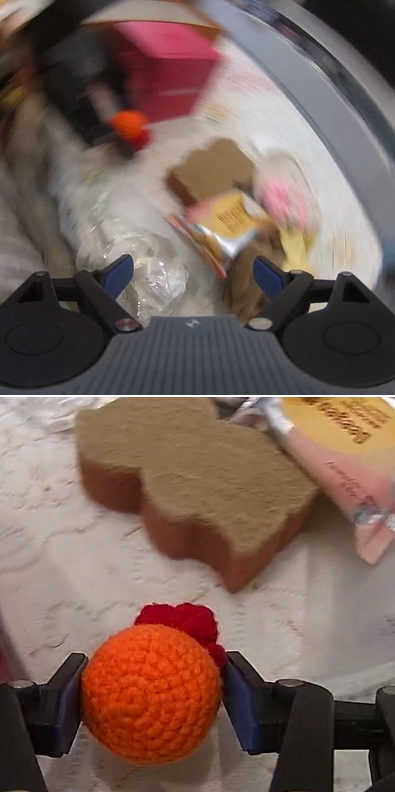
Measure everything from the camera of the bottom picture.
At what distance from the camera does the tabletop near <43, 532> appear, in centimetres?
23.2 cm from the camera.
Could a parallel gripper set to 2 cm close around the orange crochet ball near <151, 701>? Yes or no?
No
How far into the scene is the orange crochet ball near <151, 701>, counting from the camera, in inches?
I'd estimate 4.6 in.
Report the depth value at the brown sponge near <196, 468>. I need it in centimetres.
Roughly 21.7 cm.
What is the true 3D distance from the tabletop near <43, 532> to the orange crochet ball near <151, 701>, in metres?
I'd say 0.136 m.
